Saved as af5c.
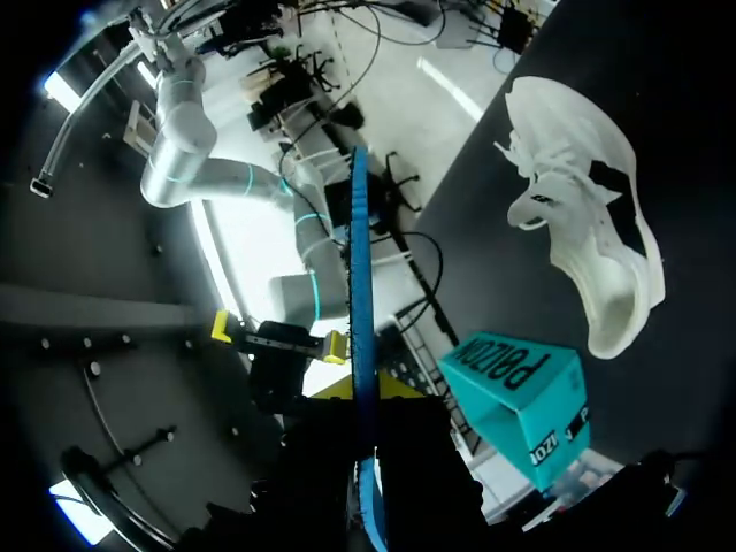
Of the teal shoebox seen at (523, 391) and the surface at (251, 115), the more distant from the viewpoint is the surface at (251, 115).
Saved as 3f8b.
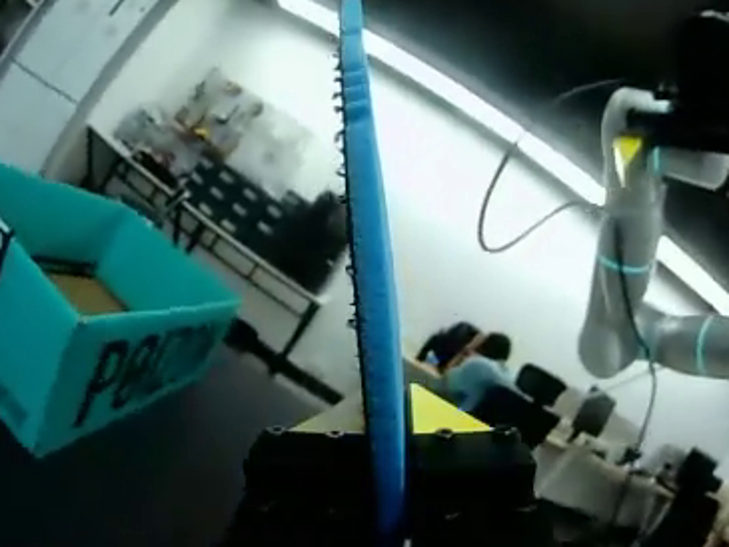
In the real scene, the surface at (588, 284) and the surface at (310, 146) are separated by 2.54 m, point to point.
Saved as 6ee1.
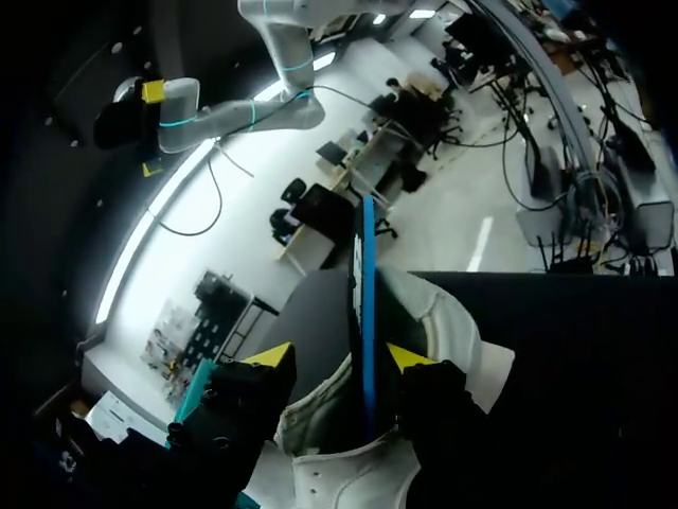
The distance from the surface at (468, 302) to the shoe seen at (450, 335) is 0.10 m.
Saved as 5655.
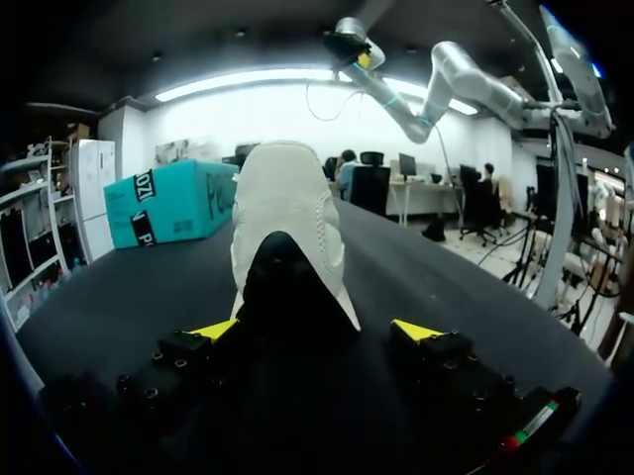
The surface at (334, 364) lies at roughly 0.11 m from the camera.
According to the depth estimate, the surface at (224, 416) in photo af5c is 2.45 m from the camera.
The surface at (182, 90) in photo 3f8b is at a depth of 3.29 m.
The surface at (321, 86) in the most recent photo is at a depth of 2.74 m.
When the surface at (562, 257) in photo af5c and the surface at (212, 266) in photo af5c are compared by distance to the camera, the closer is the surface at (562, 257) in photo af5c.
